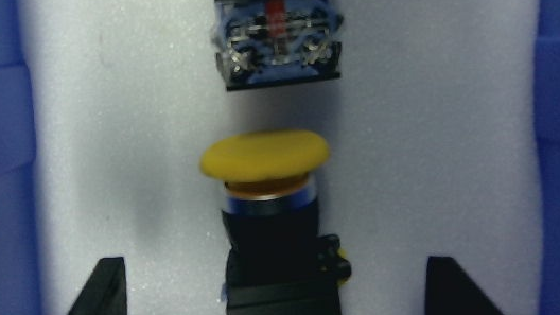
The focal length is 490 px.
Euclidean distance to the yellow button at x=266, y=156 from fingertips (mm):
41
